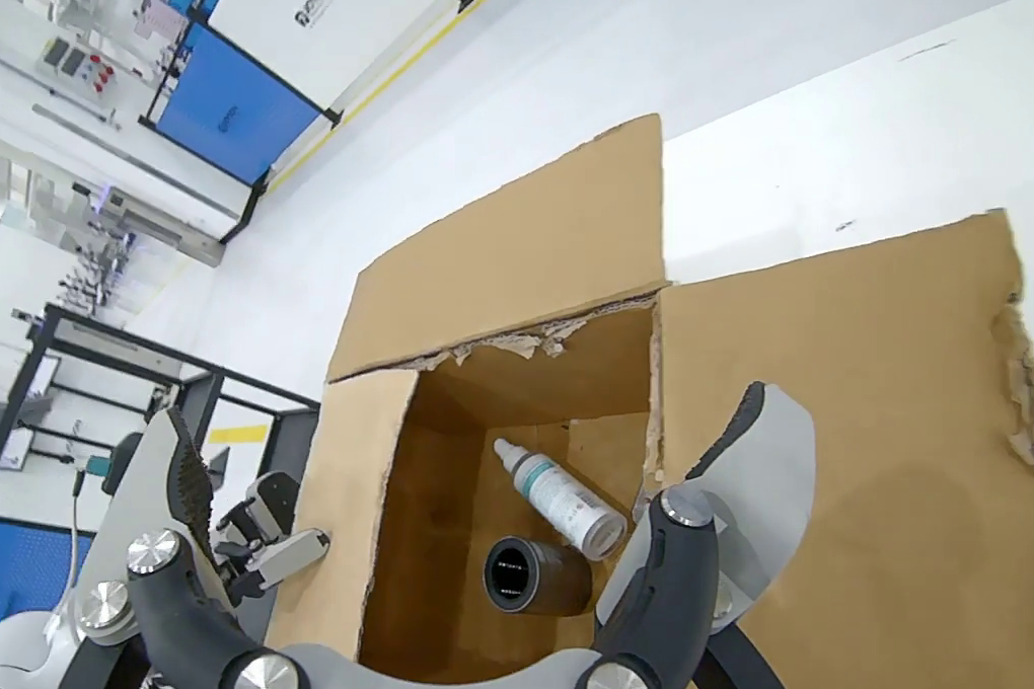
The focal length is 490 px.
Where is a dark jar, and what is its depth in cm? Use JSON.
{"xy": [536, 572], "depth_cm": 34.3}
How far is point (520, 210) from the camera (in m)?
0.333
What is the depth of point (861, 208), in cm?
32.9
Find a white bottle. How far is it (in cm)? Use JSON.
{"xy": [559, 492], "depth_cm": 37.9}
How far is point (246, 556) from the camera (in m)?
0.358
